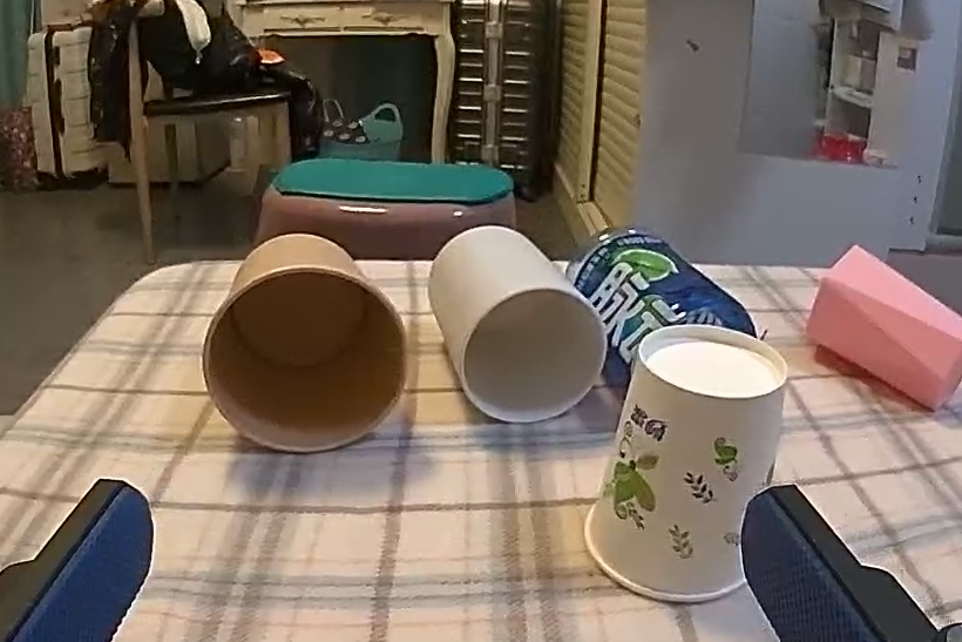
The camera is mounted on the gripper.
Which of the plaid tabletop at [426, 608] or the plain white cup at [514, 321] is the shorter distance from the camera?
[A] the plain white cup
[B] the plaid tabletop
B

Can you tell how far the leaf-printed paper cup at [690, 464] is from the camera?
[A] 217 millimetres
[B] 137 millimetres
A

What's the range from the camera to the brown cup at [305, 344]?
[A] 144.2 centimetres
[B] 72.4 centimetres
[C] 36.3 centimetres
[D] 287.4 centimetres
C

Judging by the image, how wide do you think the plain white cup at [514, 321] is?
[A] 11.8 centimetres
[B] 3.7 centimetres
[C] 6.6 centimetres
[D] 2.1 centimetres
C

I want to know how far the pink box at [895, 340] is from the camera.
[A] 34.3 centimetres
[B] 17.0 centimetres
A

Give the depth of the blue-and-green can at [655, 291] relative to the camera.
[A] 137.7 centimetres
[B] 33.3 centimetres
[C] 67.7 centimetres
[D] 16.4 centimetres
B

